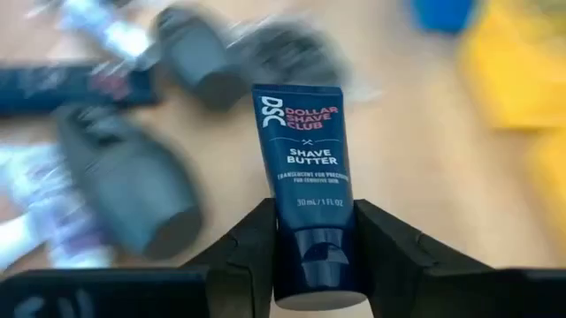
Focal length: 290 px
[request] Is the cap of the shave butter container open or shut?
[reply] The cap is shut.
[request] camera-to-point at (439, 166) minus camera-to-point at (351, 212)? Tell me briefly.
[reply] The point at (439, 166) sits 4.8 inches further back.
[request] What's farther from the viewpoint: the point at (161, 97) or the dark blue flat tube at (304, 151)? Tell me briefly.
[reply] Probably the point at (161, 97).
[request] I want to know how far the point at (543, 224) is from the camera. Tell me briefly.
[reply] I'd say 7.4 inches.
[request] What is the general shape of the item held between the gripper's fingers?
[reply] Elongated and roughly rectangular
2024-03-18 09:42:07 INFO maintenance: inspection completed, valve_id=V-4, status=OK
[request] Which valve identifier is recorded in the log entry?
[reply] Valve V-4
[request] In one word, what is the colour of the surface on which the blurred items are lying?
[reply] Beige
